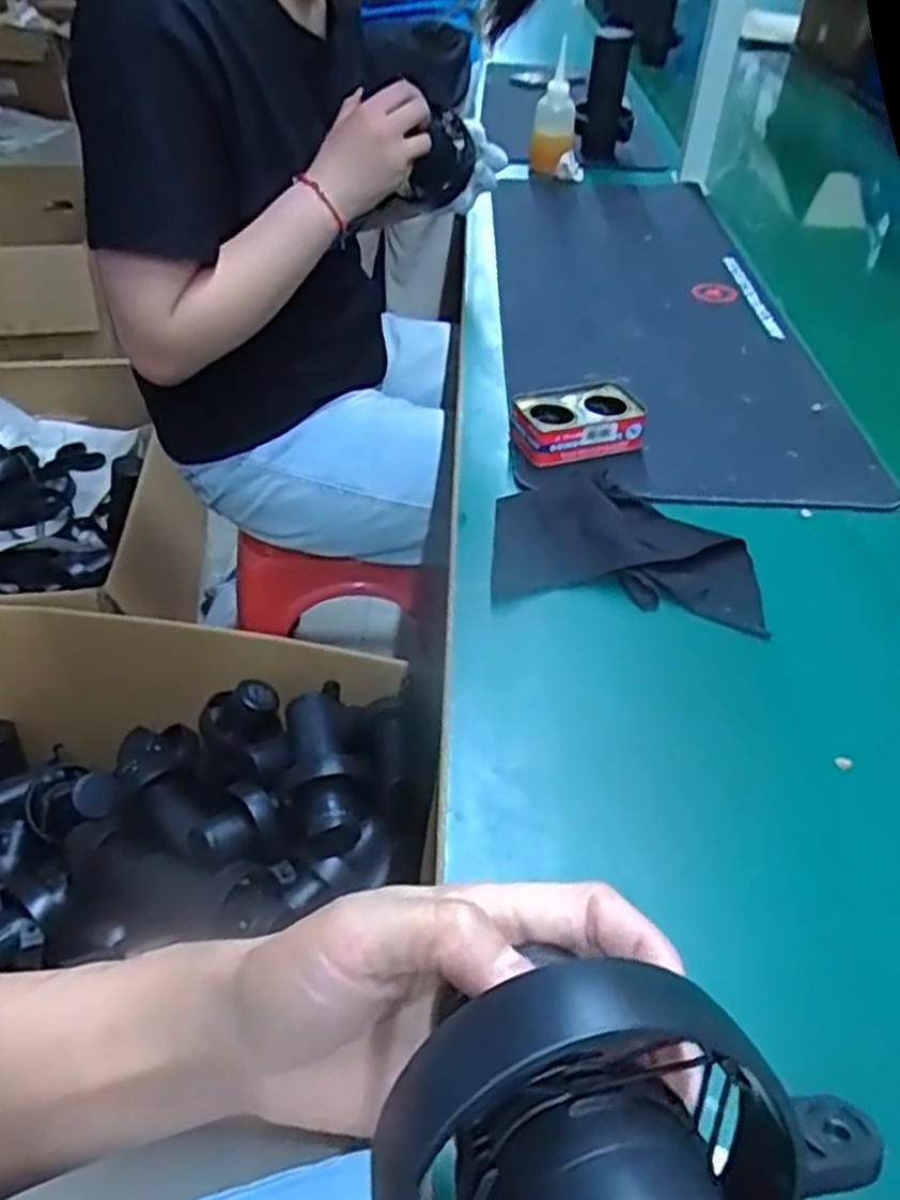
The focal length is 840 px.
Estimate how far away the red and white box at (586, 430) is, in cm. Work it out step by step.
Edges: (511, 437), (645, 411)
True size: about 11.0 cm
Size in pixels = sqrt((645 - 511)^2 + (437 - 411)^2) = 136 px
Depth = focal length * true size / size in pixels = 840 * 11.0 / 136 = 67.9 cm
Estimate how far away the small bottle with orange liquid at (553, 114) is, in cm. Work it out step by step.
Edges: (566, 35), (544, 176)
True size: about 20.3 cm
Size in pixels = sqrt((566 - 544)^2 + (176 - 35)^2) = 143 px
Depth = focal length * true size / size in pixels = 840 * 20.3 / 143 = 119.2 cm
